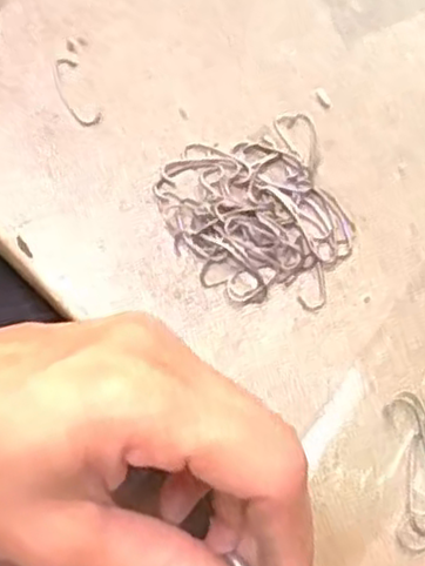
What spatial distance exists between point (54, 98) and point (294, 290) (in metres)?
0.14

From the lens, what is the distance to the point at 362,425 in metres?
0.34

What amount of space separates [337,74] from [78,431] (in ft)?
0.82

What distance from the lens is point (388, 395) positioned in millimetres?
347

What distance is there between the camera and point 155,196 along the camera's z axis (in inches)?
14.30

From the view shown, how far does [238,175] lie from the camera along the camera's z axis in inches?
14.43

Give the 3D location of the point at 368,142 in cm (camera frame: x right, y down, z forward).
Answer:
(7.0, -6.3, 37.0)

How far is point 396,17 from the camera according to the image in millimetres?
388

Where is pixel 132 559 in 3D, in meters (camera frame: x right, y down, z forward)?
(-0.020, 0.067, 0.203)

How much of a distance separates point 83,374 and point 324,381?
0.17 meters

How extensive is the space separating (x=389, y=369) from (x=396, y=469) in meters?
0.04

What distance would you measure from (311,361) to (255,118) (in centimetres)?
11.2

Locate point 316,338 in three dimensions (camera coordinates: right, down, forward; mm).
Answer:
(44, 24, 353)

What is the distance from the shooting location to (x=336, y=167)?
1.204 feet

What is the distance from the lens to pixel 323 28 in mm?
384

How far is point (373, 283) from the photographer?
0.36 meters

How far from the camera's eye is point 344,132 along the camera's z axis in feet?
1.22

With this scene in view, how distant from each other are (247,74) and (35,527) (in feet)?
0.80
